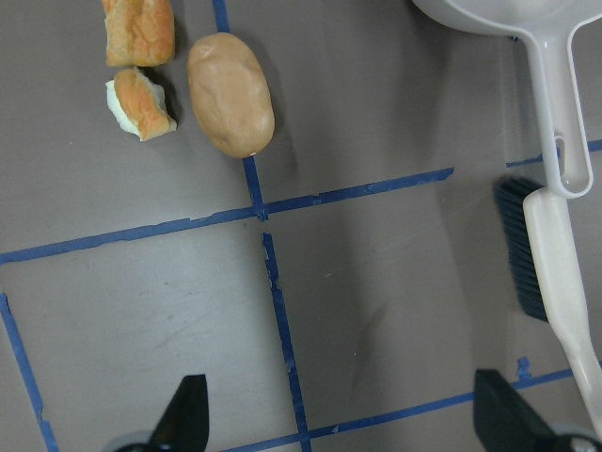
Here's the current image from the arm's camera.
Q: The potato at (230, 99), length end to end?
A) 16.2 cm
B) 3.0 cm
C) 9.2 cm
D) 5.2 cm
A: C
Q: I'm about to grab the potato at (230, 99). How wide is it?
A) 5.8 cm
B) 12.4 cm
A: A
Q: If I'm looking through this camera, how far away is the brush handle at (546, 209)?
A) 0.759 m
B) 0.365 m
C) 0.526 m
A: B
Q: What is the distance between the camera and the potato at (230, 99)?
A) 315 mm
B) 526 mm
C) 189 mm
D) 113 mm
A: A
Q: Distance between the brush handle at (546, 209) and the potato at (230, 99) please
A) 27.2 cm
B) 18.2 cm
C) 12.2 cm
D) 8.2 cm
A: A
